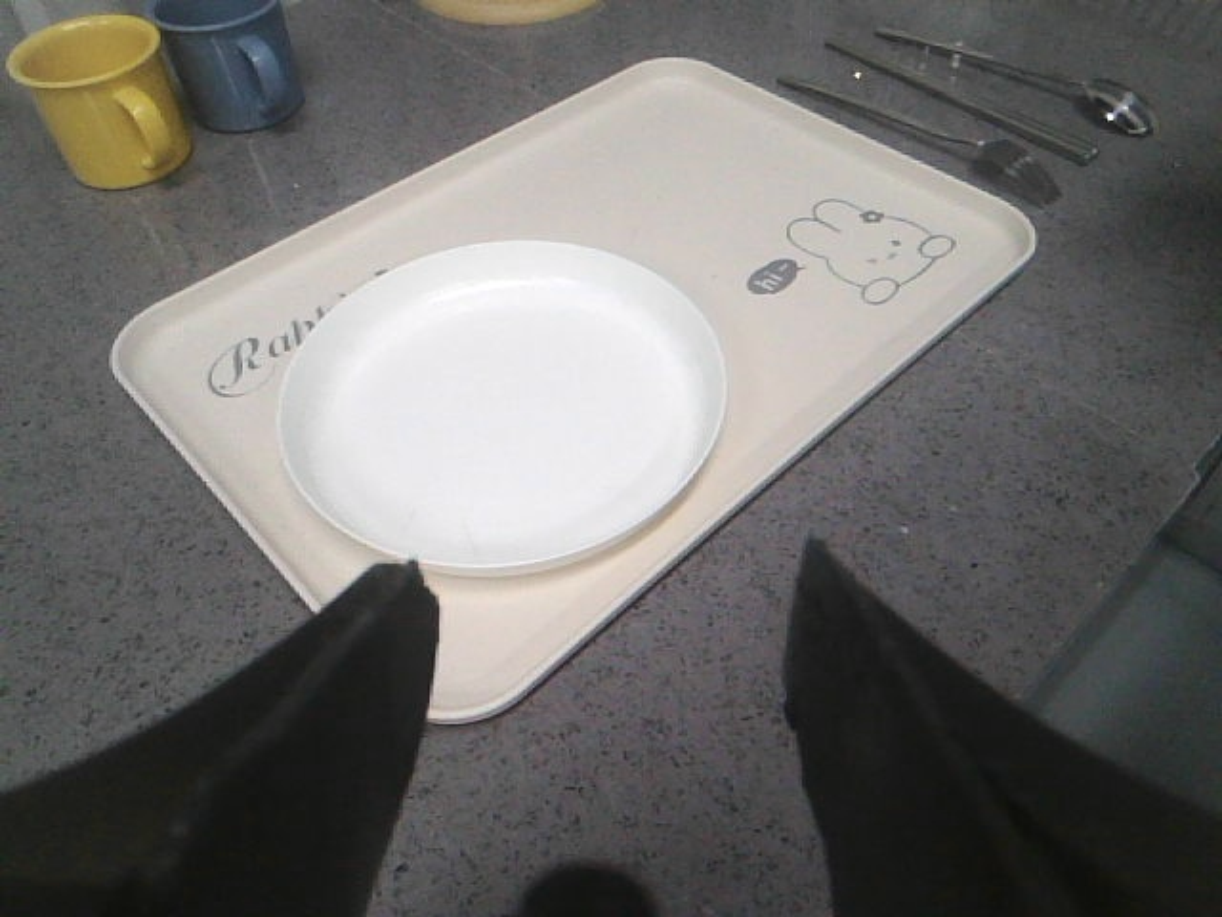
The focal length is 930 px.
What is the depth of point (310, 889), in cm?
8.5
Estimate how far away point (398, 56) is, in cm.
62.2
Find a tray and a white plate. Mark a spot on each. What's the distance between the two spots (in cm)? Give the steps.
Tray: at (829, 253), depth ≈ 47.0 cm
White plate: at (503, 405), depth ≈ 40.2 cm
Gap across the image ≈ 17.4 cm
Depth gap = 47.0 - 40.2 = 6.8 cm
Distance = √(gap across the image² + depth gap²) = √(17.4² + 6.8²) = 18.7 cm
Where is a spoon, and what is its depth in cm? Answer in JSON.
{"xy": [1117, 106], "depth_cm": 54.7}
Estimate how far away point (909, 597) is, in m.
0.340
